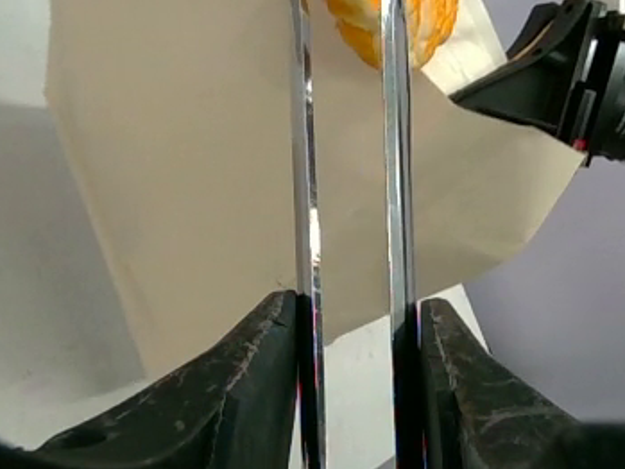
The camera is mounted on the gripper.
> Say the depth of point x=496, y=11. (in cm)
About 89.8 cm
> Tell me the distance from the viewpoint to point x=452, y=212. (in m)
About 0.366 m
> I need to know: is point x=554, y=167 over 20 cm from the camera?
Yes
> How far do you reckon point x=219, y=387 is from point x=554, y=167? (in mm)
About 321 mm
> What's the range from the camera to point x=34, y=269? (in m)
About 0.546 m
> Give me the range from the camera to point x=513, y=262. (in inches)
About 37.3 in
